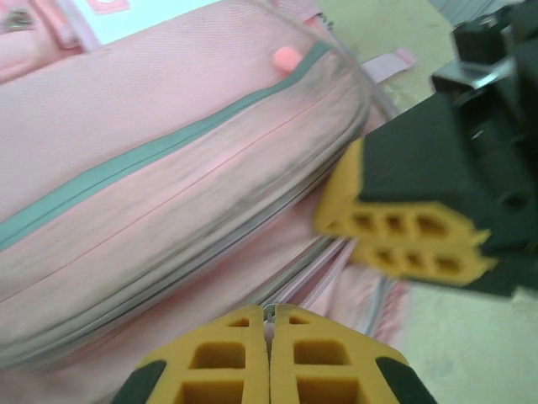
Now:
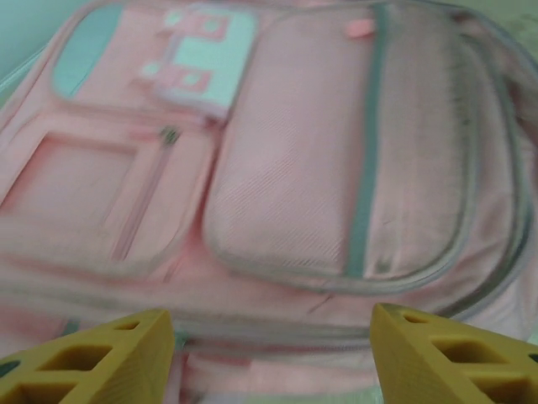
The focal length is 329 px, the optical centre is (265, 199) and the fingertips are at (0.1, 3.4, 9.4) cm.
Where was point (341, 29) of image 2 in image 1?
[274, 48]
